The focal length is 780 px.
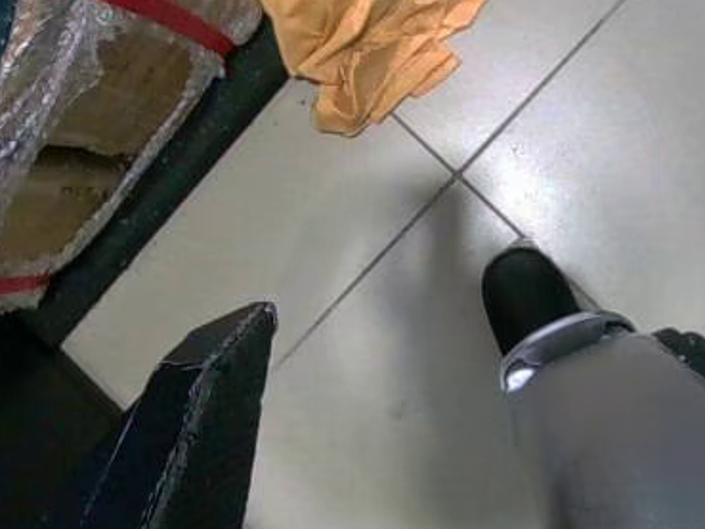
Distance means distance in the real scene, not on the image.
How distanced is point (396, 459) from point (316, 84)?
31.8cm

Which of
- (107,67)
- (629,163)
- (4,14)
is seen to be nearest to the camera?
(4,14)

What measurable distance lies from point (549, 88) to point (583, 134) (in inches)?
1.82

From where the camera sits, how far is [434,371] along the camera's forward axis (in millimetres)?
644

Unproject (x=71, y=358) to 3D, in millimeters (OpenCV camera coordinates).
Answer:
(-240, 81, 681)

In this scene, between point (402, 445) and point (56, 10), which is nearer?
point (56, 10)

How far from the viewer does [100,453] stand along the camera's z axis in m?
0.080

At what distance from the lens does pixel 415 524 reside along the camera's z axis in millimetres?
656

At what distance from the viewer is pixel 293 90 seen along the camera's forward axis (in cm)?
63.5

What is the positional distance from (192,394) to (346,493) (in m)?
0.606

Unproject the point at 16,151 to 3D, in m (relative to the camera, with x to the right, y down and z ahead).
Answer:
(-0.182, -0.061, 0.429)

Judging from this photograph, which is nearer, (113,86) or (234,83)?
(113,86)

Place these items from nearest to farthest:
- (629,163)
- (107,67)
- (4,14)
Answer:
(4,14)
(107,67)
(629,163)

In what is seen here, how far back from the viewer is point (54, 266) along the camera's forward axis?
1.957 ft

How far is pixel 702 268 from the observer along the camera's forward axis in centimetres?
60.2

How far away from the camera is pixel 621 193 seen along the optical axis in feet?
1.987

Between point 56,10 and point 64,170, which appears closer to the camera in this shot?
point 56,10

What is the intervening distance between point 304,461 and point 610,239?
316 millimetres

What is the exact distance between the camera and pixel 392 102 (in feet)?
2.031

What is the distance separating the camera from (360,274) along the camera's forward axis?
0.645 m

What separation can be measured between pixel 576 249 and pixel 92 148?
1.221ft

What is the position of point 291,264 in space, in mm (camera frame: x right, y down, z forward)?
(-50, 1, 652)

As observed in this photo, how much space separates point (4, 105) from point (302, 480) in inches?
15.58
